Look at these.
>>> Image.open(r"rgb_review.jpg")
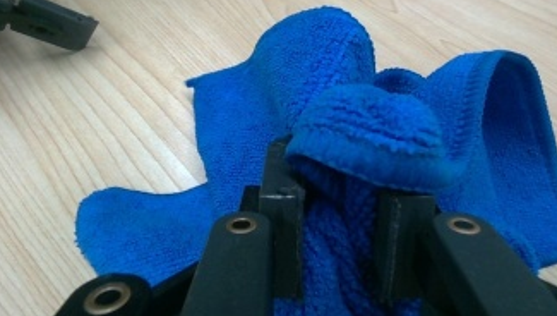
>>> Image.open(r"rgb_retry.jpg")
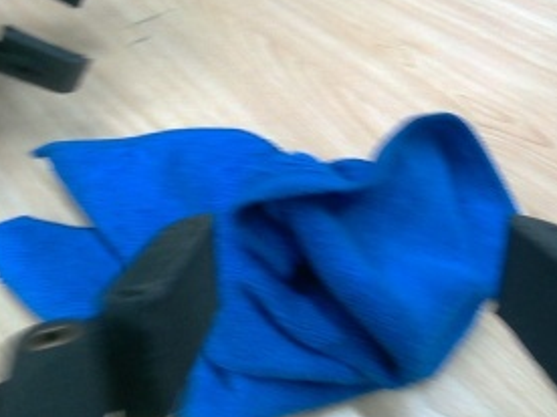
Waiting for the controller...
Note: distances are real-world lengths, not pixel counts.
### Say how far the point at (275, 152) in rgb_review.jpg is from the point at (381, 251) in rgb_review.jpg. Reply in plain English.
About 0.036 metres apart.

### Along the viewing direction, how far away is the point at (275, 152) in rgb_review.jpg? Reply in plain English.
Somewhere near 0.097 metres.

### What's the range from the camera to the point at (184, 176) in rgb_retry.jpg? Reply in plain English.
That's 0.226 metres.

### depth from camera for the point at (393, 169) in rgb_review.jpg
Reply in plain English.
The camera is 0.075 metres from the point at (393, 169) in rgb_review.jpg.

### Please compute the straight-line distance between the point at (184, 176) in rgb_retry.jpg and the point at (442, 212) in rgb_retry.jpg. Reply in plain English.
About 0.127 metres.

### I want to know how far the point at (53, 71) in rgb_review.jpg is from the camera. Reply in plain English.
It's roughly 0.233 metres from the lens.

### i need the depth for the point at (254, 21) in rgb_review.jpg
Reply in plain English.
It's 0.248 metres away.

